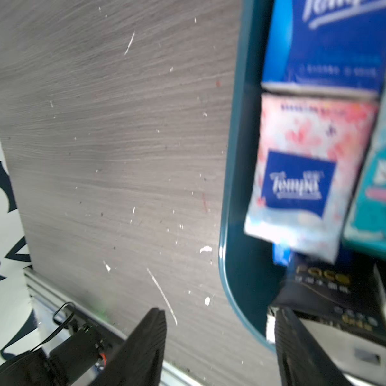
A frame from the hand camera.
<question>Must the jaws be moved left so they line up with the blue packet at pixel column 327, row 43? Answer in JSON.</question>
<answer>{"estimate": false}</answer>
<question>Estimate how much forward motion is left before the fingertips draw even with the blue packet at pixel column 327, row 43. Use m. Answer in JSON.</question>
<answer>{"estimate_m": 0.045}</answer>
